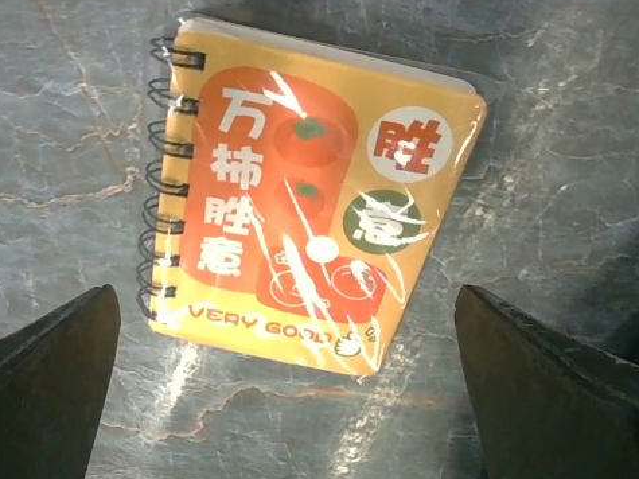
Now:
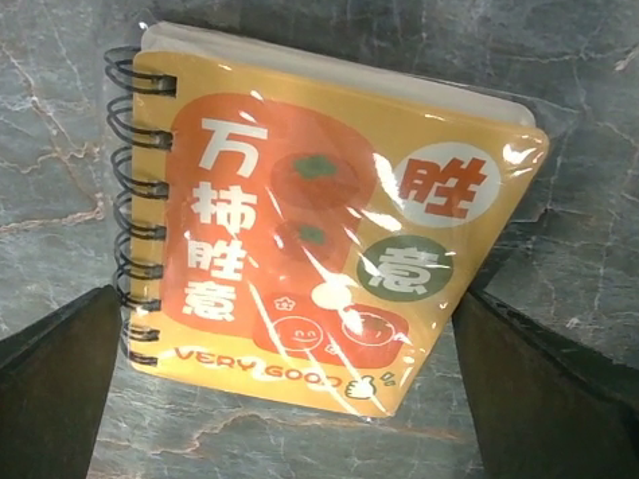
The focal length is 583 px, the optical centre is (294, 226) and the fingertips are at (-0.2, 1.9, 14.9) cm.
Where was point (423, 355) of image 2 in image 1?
[399, 308]
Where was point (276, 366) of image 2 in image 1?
[275, 323]
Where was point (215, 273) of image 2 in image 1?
[227, 228]
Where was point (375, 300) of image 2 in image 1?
[359, 252]
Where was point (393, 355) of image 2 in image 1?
[375, 309]
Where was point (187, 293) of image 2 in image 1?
[202, 249]
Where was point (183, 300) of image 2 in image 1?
[198, 255]
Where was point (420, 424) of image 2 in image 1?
[402, 389]
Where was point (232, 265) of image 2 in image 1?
[240, 220]
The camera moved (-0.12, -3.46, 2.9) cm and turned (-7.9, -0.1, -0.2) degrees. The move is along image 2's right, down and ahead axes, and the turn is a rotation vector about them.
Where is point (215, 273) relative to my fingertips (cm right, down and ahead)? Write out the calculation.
Match in image 1: (227, 228)
Lens distortion: small
Without the rotation = (227, 228) rotated by (7.9, 0.1, 0.2) degrees = (228, 147)
Shift in y = 147 − 273 = -126 px
Pixels from centre = 147 − 226 = -79 px
Depth = (focal length × move down − pixels from centre × move ahead) ÷ shift = (583 × (-3.46) − (-79) × 2.9) ÷ (-126) = (-2017.18 − (-229.1)) ÷ (-126) = -1788.08 ÷ (-126) = 14.2 cm
Right of the camera = (x − centre x) × depth ÷ focal length = (215 − 294) × 14.2 ÷ 583 = -1.9 cm
Down from the camera = (y − centre y) × depth ÷ focal length = (273 − 226) × 14.2 ÷ 583 = 1.1 cm
From the fingertips = (right, down, depth) − fingertips = (-1.9, 1.1, 14.2) − (-0.2, 1.9, 14.9) = (-1.7, -0.8, -0.7) cm
Is that point where the fingertips would close? maybe
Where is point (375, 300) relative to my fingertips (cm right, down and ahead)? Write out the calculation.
Match in image 1: (359, 252)
Lens distortion: small
Without the rotation = (359, 252) rotated by (7.9, 0.1, 0.2) degrees = (360, 172)
Shift in y = 172 − 300 = -128 px
Pixels from centre = 172 − 226 = -54 px
Depth = (focal length × move down − pixels from centre × move ahead) ÷ shift = (583 × (-3.46) − (-54) × 2.9) ÷ (-128) = (-2017.18 − (-156.6)) ÷ (-128) = -1860.58 ÷ (-128) = 14.5 cm
Right of the camera = (x − centre x) × depth ÷ focal length = (375 − 294) × 14.5 ÷ 583 = 2.0 cm
Down from the camera = (y − centre y) × depth ÷ focal length = (300 − 226) × 14.5 ÷ 583 = 1.8 cm
From the fingertips = (right, down, depth) − fingertips = (2.0, 1.8, 14.5) − (-0.2, 1.9, 14.9) = (2.2, -0.1, -0.4) cm
Is that point where the fingertips would close? maybe
